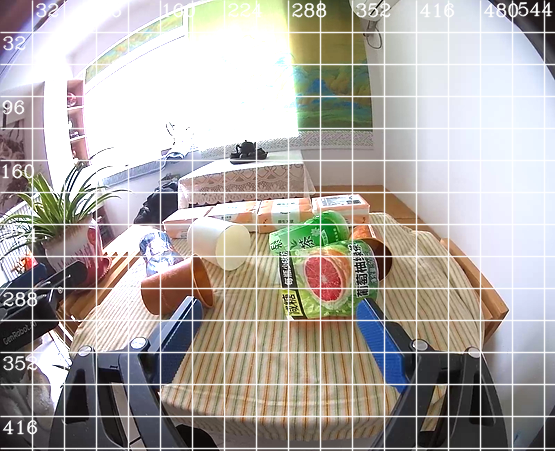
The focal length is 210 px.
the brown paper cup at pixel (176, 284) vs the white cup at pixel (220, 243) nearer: the brown paper cup
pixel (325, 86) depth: 53.0 in
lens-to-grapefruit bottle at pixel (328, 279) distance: 7.9 in
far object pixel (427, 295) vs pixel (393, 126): pixel (393, 126)
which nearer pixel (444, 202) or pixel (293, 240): pixel (293, 240)
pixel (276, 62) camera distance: 49.8 in
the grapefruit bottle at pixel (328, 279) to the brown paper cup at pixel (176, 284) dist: 6.8 in
